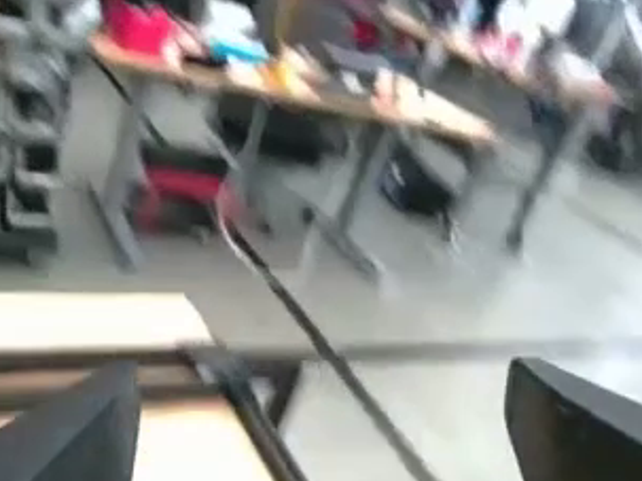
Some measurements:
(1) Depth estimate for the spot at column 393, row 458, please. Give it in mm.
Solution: Roughly 2100 mm.
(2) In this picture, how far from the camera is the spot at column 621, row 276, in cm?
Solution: Roughly 445.0 cm.
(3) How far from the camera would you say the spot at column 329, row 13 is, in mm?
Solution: Roughly 3376 mm.
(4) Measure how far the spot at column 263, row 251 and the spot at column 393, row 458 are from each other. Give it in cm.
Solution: Roughly 126.4 cm.
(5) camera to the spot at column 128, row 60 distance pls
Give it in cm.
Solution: Roughly 232.2 cm.
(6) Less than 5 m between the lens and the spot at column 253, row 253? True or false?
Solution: True.
